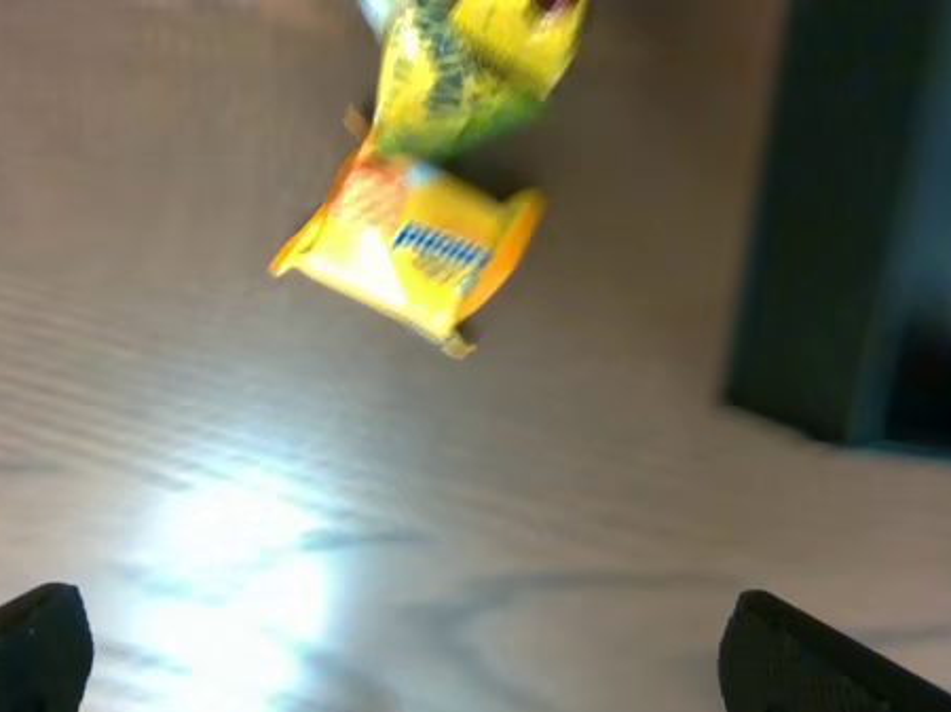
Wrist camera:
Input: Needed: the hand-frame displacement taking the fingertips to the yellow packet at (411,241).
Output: right 0.4 cm; up 1.2 cm; forward 15.9 cm
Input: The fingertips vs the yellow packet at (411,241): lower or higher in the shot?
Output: lower
